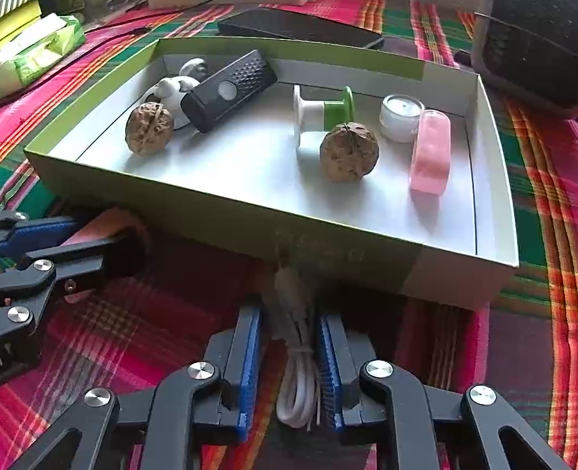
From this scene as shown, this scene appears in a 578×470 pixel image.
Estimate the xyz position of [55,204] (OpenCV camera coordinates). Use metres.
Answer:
(-0.141, -0.017, 0.171)

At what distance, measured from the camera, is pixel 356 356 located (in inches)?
3.42

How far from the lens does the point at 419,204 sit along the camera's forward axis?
0.159m

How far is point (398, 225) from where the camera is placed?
152mm

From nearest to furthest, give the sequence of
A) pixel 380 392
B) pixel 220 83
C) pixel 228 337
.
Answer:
pixel 380 392, pixel 228 337, pixel 220 83

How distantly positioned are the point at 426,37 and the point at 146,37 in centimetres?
32.0

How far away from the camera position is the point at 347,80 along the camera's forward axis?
8.34 inches

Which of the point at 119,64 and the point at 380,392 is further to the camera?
the point at 119,64

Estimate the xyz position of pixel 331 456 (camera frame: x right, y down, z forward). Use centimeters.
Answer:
(1.5, 7.5, 9.8)

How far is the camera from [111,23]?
1.320 ft

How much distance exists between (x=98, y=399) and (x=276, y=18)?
35.8 centimetres

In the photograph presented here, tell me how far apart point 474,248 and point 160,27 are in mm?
414

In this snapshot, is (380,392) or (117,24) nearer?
(380,392)

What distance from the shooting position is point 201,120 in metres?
0.187

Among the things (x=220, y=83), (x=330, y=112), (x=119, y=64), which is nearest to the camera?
(x=330, y=112)

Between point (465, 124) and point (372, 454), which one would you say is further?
point (465, 124)

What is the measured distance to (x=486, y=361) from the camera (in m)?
0.113

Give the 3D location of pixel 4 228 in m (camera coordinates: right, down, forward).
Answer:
(-0.124, -0.001, 0.111)

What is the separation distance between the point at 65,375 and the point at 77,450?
8.4cm

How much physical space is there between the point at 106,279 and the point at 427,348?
12.8cm

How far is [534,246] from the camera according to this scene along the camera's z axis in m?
0.143

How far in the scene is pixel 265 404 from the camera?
0.360 feet

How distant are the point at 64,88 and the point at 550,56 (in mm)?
440
